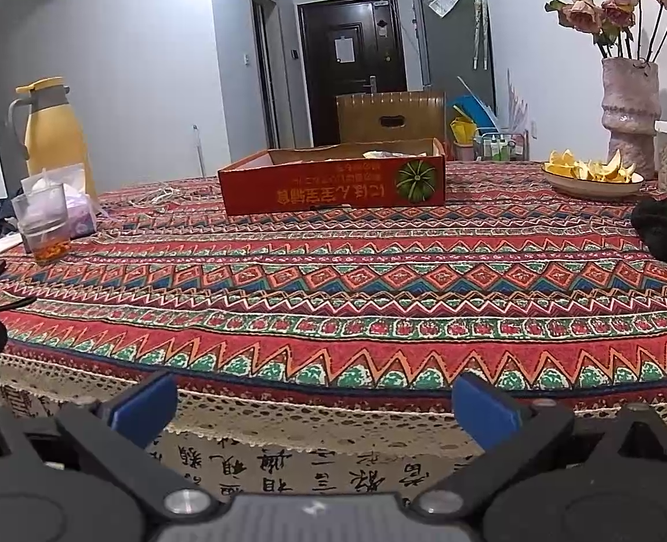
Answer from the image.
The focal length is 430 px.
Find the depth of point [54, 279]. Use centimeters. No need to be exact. About 46 centimeters from the camera.
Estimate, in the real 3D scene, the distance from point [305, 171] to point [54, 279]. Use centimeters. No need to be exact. It's about 36 centimeters.
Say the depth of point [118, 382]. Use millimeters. That's 267 millimeters.
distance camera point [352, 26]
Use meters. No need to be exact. Estimated at 4.40 meters.
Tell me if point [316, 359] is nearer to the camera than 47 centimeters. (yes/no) Yes
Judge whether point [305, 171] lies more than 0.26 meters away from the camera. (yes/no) Yes
